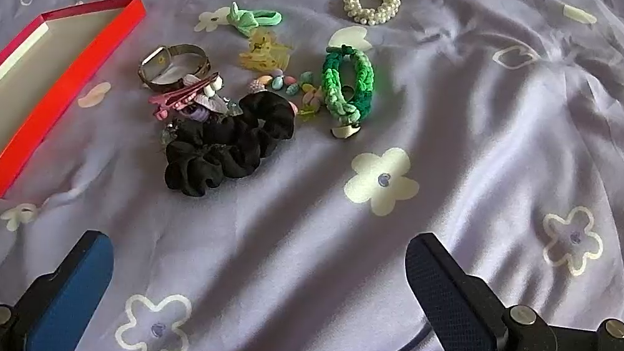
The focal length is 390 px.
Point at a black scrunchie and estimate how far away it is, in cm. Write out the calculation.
Position in the image: (211, 151)
Edge pixels: (165, 170), (293, 112)
Apparent span = sqrt((293 - 165)**2 + (170 - 112)**2) = 141 px
Physical span ~ 8.7 cm
Depth = focal length * physical span / apparent span = 390 * 8.7 / 141 = 24.1 cm
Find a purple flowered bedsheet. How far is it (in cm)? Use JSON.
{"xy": [555, 120], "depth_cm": 20.2}
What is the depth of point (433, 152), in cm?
20.6
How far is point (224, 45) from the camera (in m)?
0.350
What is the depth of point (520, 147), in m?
0.196
